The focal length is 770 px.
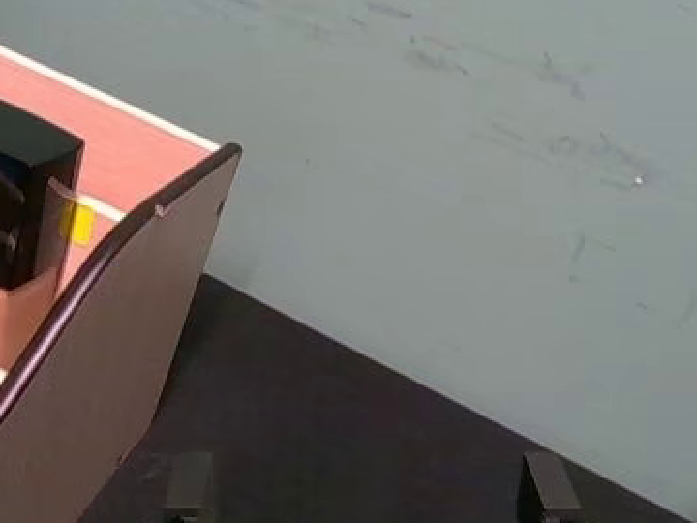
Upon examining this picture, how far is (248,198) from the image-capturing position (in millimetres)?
444

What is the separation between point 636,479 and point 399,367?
14.8 centimetres

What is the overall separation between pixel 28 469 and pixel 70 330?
0.146ft

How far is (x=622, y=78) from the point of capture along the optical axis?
14.24 inches

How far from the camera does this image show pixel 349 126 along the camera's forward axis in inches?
16.17

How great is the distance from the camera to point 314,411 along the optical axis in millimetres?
378

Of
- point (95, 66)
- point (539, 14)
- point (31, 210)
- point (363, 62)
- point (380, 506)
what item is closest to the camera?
point (31, 210)

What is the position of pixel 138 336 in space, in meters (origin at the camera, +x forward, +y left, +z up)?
(0.248, 0.069, -0.024)

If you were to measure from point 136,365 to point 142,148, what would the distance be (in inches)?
3.02

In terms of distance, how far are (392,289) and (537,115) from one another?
0.419ft

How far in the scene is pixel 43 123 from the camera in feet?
0.682

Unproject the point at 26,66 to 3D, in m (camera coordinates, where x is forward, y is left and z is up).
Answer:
(0.270, 0.116, 0.070)

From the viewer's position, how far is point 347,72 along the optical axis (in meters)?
0.400

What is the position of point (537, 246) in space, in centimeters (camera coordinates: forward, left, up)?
(40.6, -10.0, 0.8)

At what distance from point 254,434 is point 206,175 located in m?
0.151

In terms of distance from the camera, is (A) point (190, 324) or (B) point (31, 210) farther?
(A) point (190, 324)

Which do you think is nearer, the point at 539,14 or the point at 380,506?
the point at 380,506

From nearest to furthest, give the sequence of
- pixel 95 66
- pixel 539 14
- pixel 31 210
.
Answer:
pixel 31 210
pixel 539 14
pixel 95 66

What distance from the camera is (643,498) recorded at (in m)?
0.417

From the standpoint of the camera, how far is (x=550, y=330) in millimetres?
422

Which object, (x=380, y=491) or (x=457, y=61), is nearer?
(x=380, y=491)

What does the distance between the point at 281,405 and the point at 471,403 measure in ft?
0.439

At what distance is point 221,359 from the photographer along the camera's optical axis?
386 millimetres
